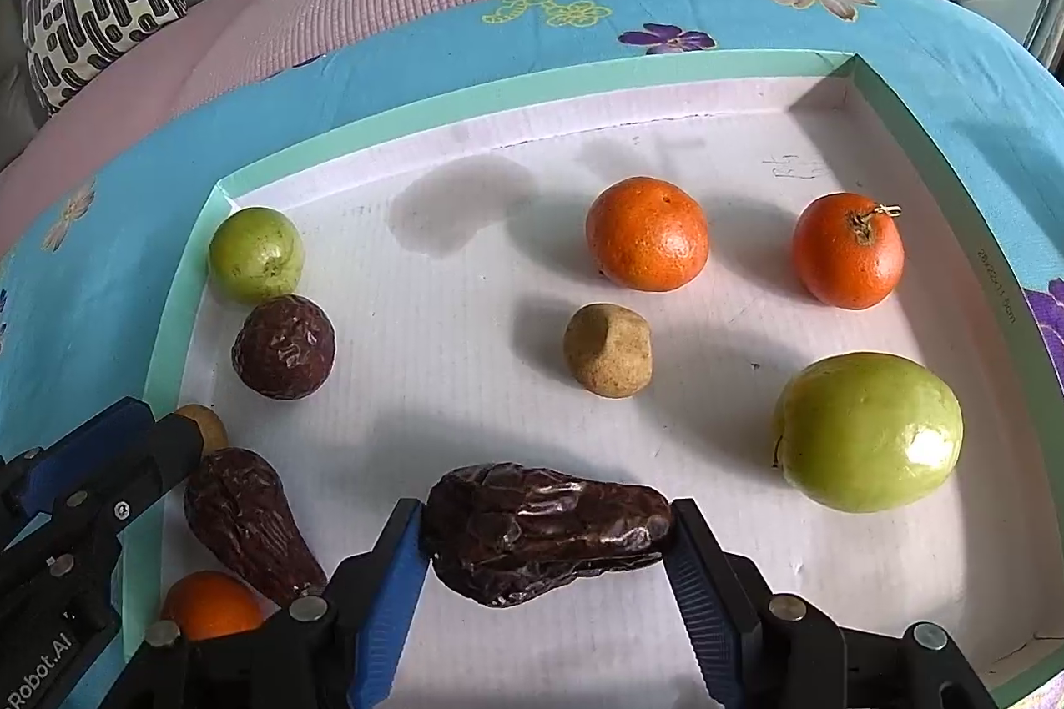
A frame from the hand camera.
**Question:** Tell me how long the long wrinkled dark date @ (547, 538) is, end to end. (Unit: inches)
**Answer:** Roughly 2.1 in.

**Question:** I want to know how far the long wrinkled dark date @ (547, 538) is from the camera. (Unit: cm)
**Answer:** It's about 9.9 cm away.

